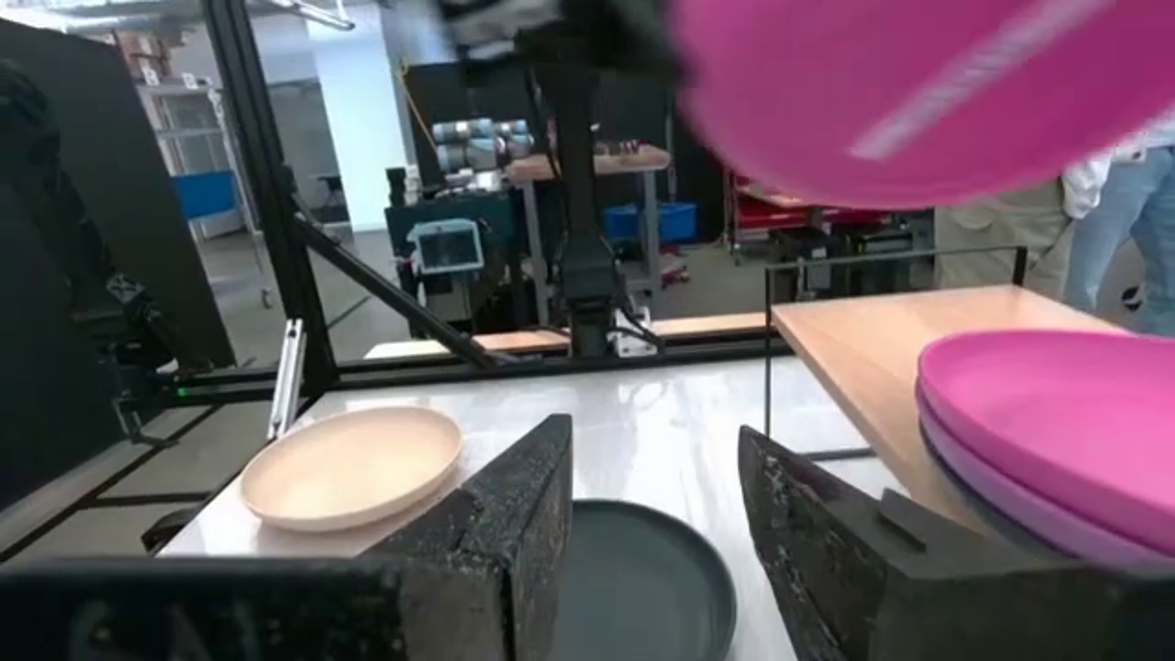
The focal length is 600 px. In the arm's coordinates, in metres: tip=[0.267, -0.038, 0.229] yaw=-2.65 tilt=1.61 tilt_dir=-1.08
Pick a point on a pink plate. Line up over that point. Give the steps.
Pink plate: at (1054, 397)
Where the gripper would land: below the image
Offset right in the image ~ 0.179 m
Offset up in the image ~ 0.131 m
Image right, in the arm's axes = (cos(yaw), sin(yaw)) = (cos(-2.65), sin(-2.65)) = (-0.882, -0.472)
Image up, in the arm's axes = (-sin(yaw), cos(yaw)) = (0.472, -0.882)
Move = offset right * image right + offset up * image up = 0.179 * (-0.882, -0.472) + 0.131 * (0.472, -0.882) = (-0.096, -0.200) m
Target = tip + move = (0.267, -0.038) + (-0.096, -0.200) = (0.171, -0.238) m
Length of the move = sqrt((-0.096)**2 + (-0.200)**2) = 0.222 m
Lined up already (within 0.02 m)? 0.222 >= 0.02, so no
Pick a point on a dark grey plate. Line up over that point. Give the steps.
Dark grey plate: at (647, 588)
Where the gripper would land: below the image
Offset right in the image ~ 0.001 m
Offset up in the image ~ 0.209 m
Image right, in the arm's axes = (cos(yaw), sin(yaw)) = (cos(-2.65), sin(-2.65)) = (-0.882, -0.472)
Image up, in the arm's axes = (-sin(yaw), cos(yaw)) = (0.472, -0.882)
Move = offset right * image right + offset up * image up = 0.001 * (-0.882, -0.472) + 0.209 * (0.472, -0.882) = (0.098, -0.185) m
Target = tip + move = (0.267, -0.038) + (0.098, -0.185) = (0.365, -0.223) m
Length of the move = sqrt(0.098**2 + (-0.185)**2) = 0.209 m
Lined up already (within 0.02 m)? 0.209 >= 0.02, so no
